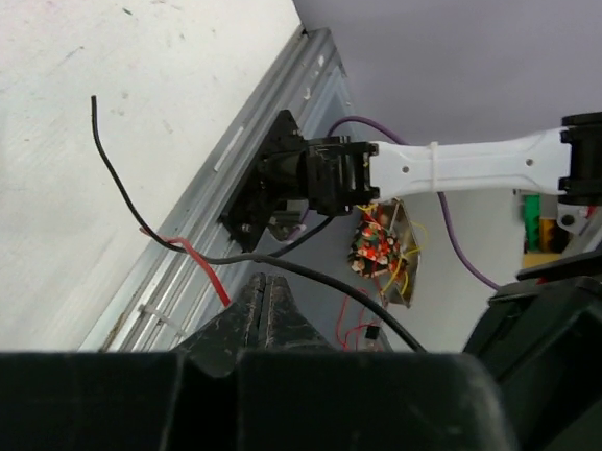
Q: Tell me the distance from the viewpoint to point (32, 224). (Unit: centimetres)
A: 29.1
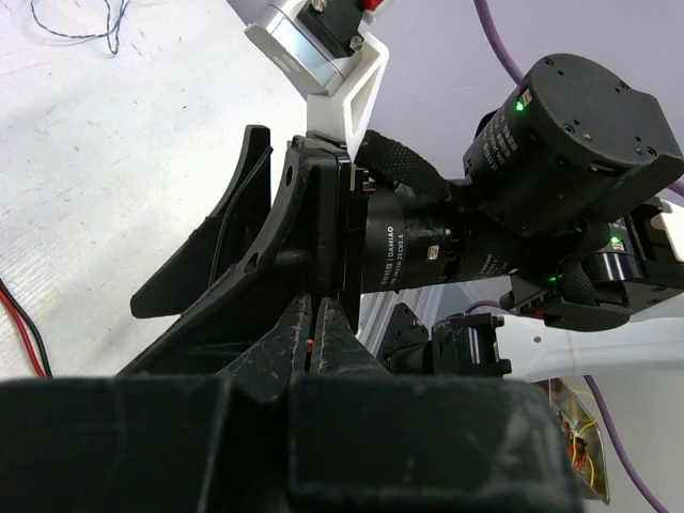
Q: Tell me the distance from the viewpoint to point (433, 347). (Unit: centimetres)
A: 46.0
